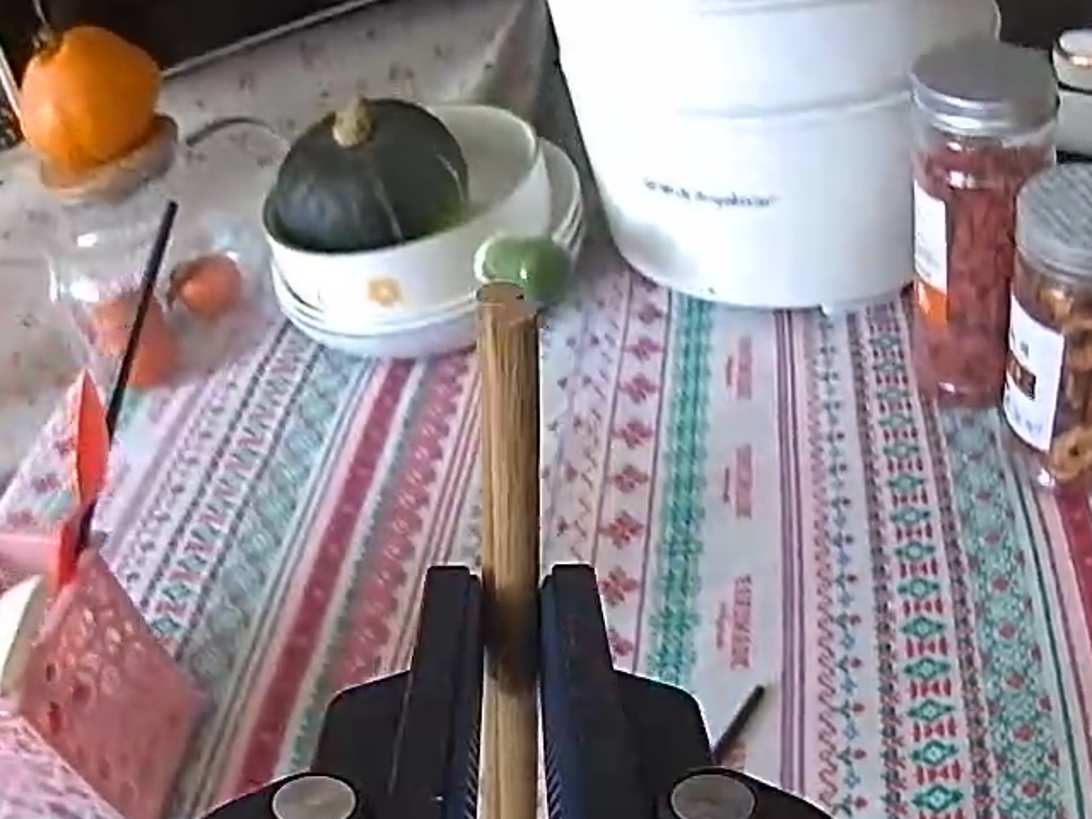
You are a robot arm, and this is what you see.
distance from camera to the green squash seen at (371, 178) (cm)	50.8
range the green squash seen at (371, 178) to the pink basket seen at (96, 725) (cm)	28.9
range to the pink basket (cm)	32.2
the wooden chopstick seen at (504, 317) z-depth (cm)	13.3
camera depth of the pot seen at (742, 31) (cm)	40.5
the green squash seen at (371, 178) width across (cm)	9.7
